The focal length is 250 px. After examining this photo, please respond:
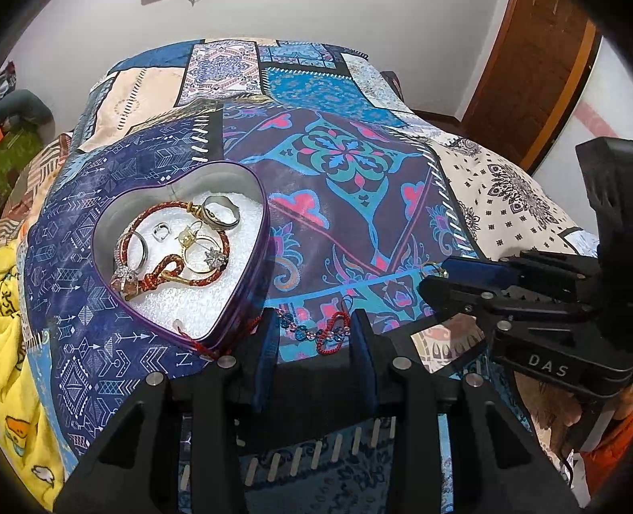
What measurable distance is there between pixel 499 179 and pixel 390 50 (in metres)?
1.51

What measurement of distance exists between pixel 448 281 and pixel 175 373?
0.520ft

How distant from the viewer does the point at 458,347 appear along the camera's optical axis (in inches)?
5.00

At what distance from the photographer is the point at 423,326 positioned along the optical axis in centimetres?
13.5

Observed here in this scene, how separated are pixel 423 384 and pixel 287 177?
0.475 ft

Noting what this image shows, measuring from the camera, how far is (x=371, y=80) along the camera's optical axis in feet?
1.68

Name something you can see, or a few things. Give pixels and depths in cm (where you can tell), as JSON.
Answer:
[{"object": "yellow blanket", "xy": [15, 357]}, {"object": "brown wooden door", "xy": [527, 77]}, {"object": "purple heart-shaped tin", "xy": [222, 319], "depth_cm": 8.5}, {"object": "red braided cord bracelet", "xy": [171, 272]}, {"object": "wide silver band ring", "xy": [220, 211]}, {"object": "patchwork bedspread", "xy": [346, 165], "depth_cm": 17.2}]

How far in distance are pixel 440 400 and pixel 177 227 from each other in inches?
5.37

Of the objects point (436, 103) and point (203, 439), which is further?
point (436, 103)

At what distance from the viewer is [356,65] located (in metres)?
0.52

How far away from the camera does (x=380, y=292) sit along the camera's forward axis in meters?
0.15

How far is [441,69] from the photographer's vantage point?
1243mm

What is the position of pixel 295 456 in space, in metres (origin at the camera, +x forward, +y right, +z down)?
(0.082, -0.009, 0.088)

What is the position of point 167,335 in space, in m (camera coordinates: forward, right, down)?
(0.080, -0.058, 0.031)

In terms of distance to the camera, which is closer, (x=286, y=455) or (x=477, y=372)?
(x=286, y=455)

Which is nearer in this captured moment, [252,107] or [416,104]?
[252,107]

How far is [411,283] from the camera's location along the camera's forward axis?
15.5 cm

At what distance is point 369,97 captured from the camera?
1.545ft
